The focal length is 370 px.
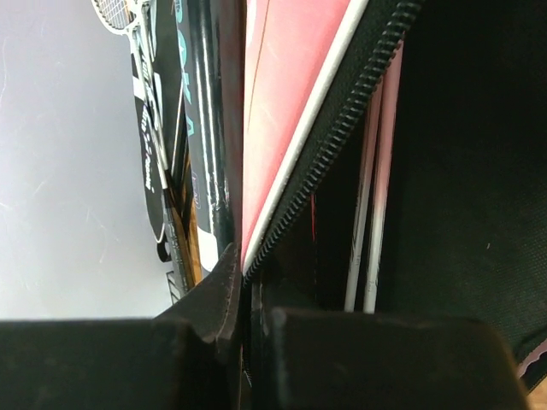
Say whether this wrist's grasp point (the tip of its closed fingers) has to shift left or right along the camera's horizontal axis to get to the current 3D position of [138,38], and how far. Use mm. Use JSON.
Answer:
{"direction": "left", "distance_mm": 156}

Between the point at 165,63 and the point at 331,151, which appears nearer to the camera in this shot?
the point at 331,151

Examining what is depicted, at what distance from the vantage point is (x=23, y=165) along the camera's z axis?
0.53m

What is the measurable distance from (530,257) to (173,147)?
408mm

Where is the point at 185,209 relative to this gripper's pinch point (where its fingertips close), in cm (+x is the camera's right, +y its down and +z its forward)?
(-11.0, -1.0, 37.0)

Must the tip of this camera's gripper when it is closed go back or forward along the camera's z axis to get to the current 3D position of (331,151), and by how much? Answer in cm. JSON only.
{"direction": "back", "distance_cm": 6.6}

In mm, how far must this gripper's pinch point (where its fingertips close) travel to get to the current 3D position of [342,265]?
120

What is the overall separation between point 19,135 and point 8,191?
8.7 cm

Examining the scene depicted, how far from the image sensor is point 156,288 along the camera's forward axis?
2.317 ft

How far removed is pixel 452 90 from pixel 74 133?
55.9 cm

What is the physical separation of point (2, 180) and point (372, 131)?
21.82 inches

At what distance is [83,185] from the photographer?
0.59 metres

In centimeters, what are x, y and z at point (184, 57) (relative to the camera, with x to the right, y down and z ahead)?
(-6.8, -11.2, 27.2)

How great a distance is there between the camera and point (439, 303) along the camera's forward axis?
0.723 feet

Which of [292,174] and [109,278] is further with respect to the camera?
[109,278]

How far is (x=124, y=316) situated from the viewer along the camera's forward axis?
0.68m

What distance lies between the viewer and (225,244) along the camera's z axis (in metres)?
0.33

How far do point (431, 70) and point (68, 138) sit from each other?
0.55 metres

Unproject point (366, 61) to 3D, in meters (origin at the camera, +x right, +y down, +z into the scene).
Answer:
(0.018, -0.027, 0.071)

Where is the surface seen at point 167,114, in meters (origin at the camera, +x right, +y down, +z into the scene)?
(-0.138, -0.118, 0.465)

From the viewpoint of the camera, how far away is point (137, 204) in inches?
25.54

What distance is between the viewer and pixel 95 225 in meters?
0.61

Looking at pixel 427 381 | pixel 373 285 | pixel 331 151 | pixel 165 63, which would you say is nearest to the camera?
pixel 427 381

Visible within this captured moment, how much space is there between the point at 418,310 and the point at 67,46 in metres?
0.59

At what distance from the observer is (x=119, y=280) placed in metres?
0.66

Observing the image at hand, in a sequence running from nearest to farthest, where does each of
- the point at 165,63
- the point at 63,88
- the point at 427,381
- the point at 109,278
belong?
the point at 427,381 < the point at 165,63 < the point at 63,88 < the point at 109,278

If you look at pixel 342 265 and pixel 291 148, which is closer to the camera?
pixel 291 148
